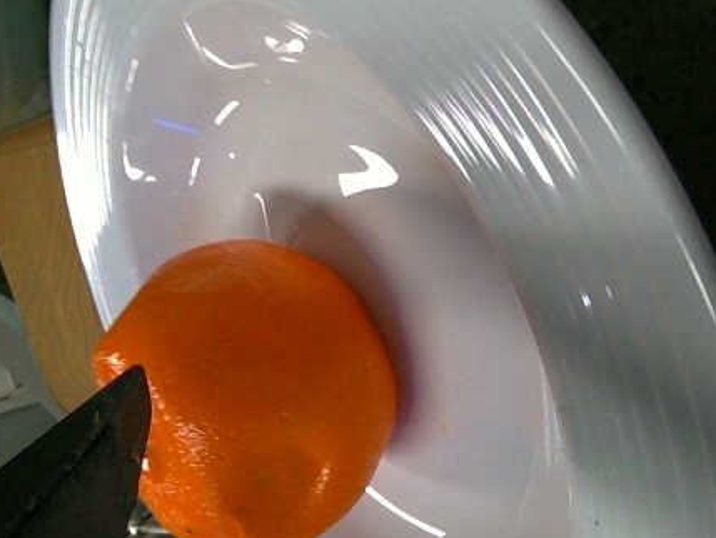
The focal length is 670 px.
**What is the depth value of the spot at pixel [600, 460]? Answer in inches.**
Approx. 3.5 in.

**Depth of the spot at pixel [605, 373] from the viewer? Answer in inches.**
Approx. 3.2 in.

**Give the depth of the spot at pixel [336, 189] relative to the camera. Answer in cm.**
Approx. 15.2 cm.

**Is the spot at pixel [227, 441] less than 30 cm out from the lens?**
Yes.

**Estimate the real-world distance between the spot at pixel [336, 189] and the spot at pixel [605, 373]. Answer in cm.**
Approx. 8.5 cm.

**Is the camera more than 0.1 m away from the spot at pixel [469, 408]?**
Yes.

